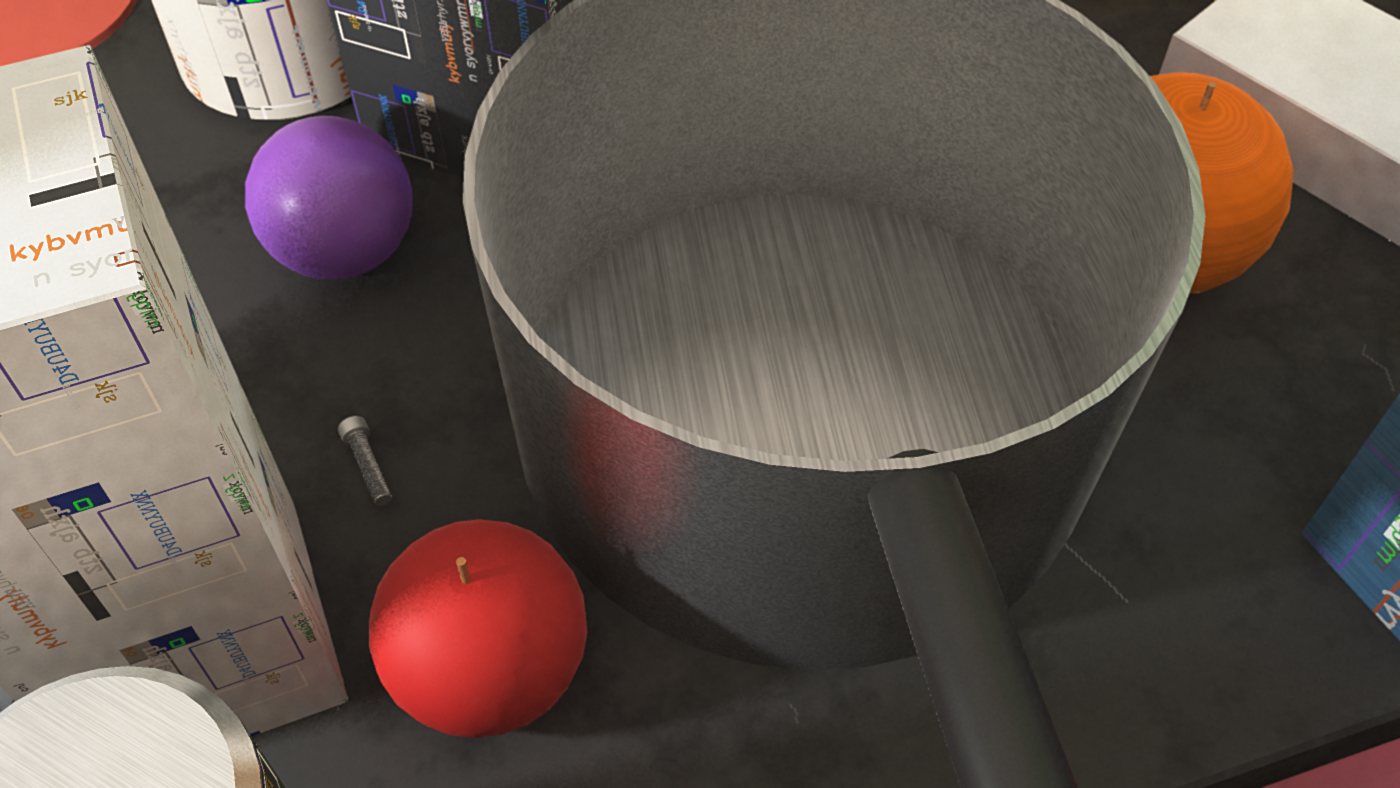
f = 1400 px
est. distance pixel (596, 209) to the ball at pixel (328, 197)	9.0 cm
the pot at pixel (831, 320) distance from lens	49.2 cm
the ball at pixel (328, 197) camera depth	46.4 cm
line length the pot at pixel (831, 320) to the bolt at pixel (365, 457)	16.6 cm
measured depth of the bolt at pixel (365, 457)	45.4 cm
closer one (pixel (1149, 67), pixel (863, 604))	pixel (863, 604)
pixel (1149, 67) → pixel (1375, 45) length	8.4 cm
